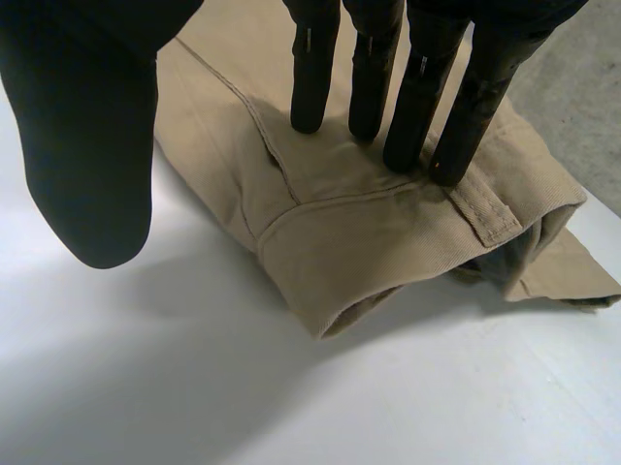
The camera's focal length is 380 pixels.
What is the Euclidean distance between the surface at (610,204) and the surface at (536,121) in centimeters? approx. 18.3 centimetres
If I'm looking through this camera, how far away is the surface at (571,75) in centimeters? approx. 62.4 centimetres
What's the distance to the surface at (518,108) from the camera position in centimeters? approx. 68.4 centimetres
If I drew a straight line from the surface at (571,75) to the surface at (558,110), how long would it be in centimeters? approx. 5.7 centimetres
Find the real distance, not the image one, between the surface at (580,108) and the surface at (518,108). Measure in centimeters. approx. 9.4 centimetres
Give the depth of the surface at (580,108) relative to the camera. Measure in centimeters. approx. 62.2 centimetres
